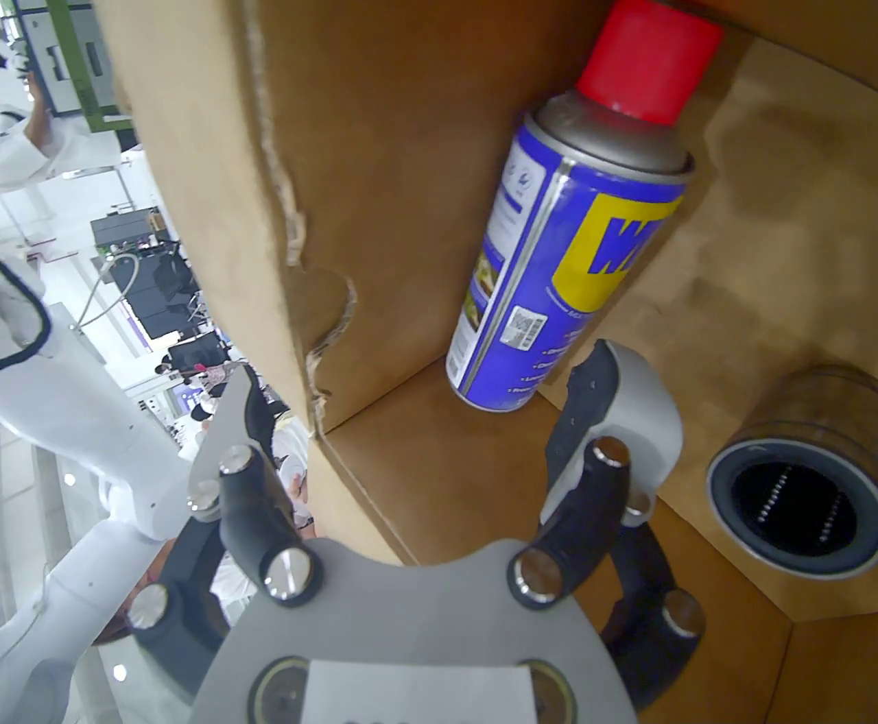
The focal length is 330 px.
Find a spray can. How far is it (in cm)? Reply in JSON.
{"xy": [595, 169], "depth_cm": 9.5}
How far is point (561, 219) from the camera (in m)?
0.110
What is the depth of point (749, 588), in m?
0.185
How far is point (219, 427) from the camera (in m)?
0.093
